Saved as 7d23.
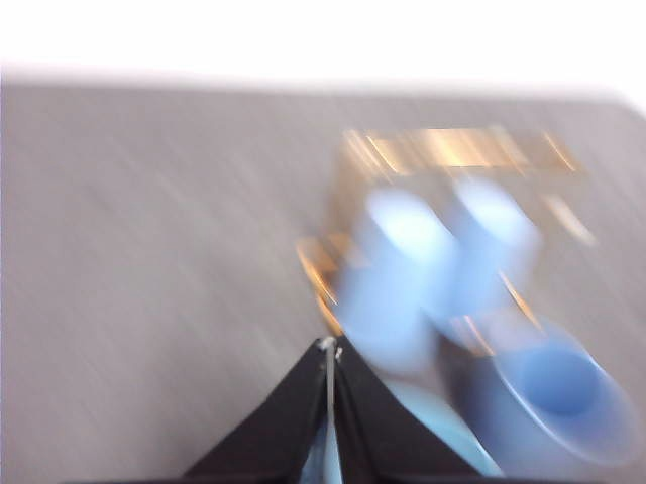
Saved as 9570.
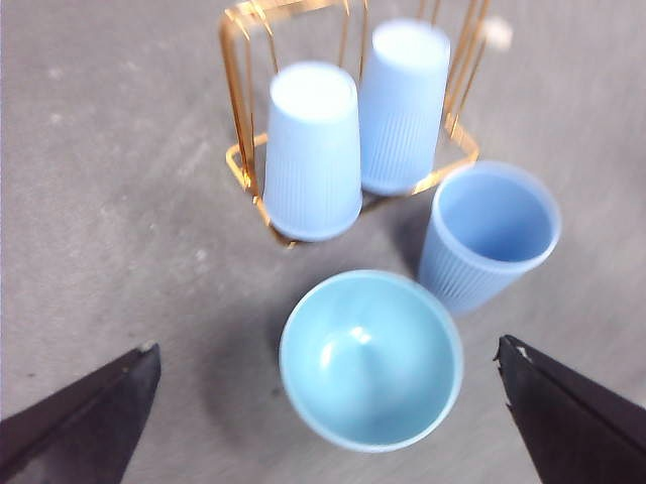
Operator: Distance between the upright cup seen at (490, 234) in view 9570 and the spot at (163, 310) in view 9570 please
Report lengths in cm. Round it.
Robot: roughly 27 cm
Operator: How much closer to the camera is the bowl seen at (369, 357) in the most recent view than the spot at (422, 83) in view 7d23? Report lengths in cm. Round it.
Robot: 52 cm
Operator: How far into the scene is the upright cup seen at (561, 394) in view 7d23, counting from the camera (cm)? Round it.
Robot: roughly 36 cm
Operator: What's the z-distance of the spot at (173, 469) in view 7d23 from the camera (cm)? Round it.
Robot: roughly 34 cm
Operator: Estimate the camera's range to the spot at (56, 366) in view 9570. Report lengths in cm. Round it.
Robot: roughly 34 cm
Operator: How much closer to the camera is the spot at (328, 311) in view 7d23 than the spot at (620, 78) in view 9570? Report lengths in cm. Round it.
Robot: 9 cm
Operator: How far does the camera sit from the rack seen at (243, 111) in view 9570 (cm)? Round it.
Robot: roughly 35 cm
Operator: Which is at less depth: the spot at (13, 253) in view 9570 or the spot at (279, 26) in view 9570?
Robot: the spot at (13, 253) in view 9570
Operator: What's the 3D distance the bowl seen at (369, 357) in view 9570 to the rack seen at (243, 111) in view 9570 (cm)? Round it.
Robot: roughly 21 cm
